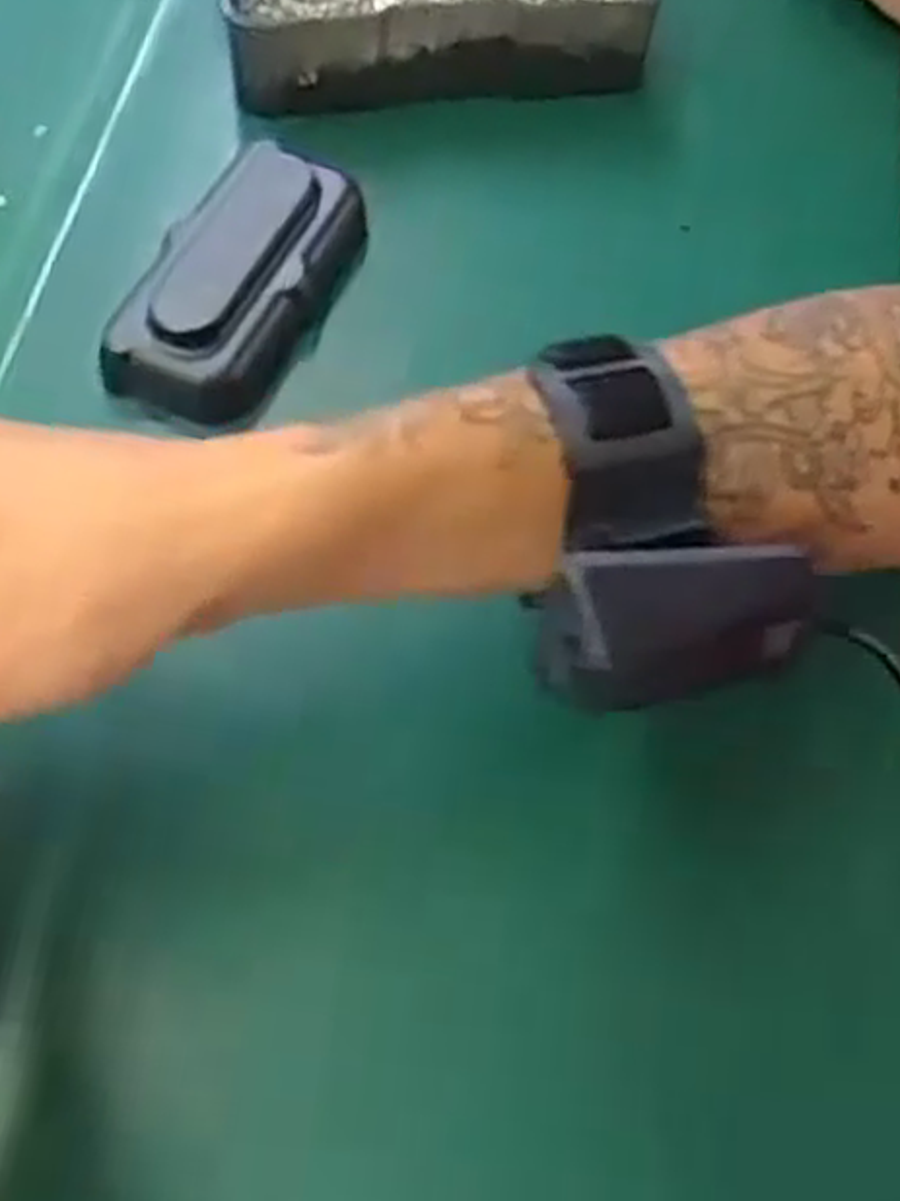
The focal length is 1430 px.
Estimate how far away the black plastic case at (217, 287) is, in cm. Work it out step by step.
Endpoints: (323, 164), (150, 417)
Real size ≈ 10.2 cm
Apparent size = √((323 - 150)² + (417 - 164)²) = 306 px
Distance = focal length · real size / apparent size = 1430 · 10.2 / 306 = 47.7 cm
